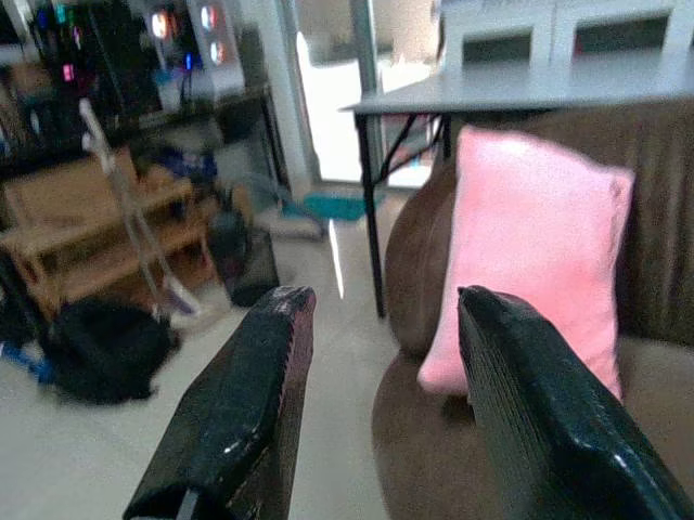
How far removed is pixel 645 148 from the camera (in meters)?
0.703

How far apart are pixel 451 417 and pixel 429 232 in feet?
0.920

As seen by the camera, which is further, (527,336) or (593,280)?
(593,280)

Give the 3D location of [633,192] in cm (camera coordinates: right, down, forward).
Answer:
(44.9, -10.7, 70.2)

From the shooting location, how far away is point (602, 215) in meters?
0.612

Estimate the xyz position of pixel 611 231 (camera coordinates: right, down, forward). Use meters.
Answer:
(0.363, -0.039, 0.617)

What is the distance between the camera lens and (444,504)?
1.795 ft

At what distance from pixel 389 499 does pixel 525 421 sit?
2.013 ft

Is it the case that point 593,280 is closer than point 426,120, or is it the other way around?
point 593,280

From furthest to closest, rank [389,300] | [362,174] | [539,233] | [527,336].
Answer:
[362,174] > [389,300] > [539,233] > [527,336]

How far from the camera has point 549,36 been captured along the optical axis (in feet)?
4.546

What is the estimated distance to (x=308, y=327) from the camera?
0.306 feet

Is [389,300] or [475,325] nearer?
[475,325]

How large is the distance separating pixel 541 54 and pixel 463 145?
3.244 ft

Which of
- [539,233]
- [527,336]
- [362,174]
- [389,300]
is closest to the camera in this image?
[527,336]

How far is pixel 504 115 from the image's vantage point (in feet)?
3.167

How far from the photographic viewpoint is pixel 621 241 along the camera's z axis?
0.714 meters

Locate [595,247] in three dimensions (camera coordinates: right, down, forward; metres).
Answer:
(0.330, -0.016, 0.597)

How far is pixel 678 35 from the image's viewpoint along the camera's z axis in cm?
122.2

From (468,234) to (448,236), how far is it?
0.066 metres

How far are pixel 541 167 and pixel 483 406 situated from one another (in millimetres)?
611

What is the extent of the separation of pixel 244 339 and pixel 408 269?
2.110ft

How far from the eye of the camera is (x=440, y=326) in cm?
59.6
